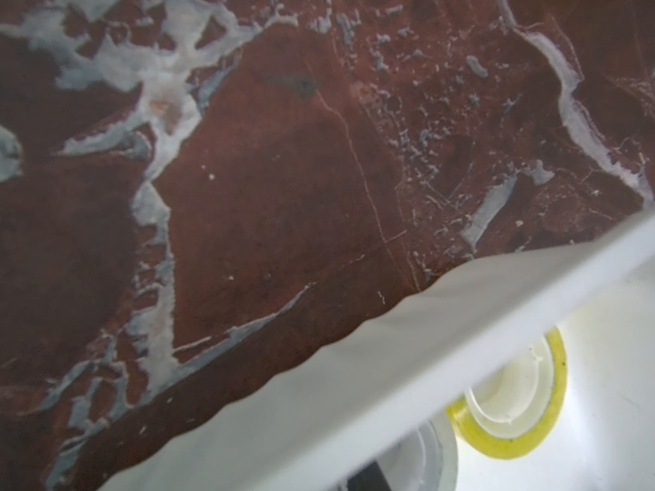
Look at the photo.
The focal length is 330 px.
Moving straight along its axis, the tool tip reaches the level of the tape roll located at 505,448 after 0.7 centimeters.
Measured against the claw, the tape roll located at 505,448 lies right.
